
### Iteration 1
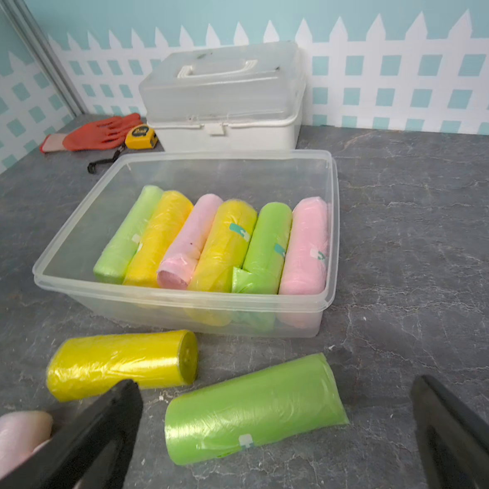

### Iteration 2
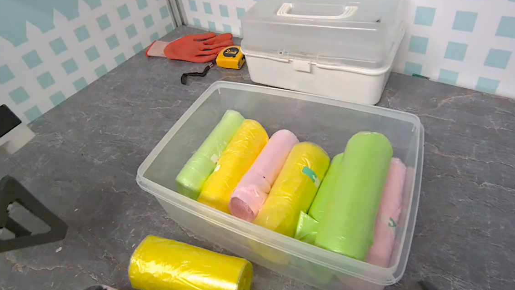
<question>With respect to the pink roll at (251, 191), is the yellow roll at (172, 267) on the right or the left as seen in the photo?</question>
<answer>left</answer>
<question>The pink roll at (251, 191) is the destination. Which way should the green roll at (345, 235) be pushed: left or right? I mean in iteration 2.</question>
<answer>left</answer>
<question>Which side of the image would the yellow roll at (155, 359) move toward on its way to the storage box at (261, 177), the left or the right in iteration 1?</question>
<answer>right</answer>
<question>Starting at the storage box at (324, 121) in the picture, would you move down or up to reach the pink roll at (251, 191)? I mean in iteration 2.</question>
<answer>down</answer>
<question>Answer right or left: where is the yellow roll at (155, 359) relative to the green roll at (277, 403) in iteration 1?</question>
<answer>left</answer>
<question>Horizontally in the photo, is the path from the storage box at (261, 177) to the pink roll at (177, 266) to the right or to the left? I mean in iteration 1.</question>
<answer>left</answer>
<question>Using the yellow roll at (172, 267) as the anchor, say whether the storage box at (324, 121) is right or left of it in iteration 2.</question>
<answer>right</answer>
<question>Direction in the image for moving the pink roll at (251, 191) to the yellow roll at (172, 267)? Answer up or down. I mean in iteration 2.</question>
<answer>down</answer>
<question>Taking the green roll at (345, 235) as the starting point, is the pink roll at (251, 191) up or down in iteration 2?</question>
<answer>up</answer>
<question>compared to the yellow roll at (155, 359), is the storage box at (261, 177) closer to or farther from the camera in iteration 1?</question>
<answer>farther</answer>
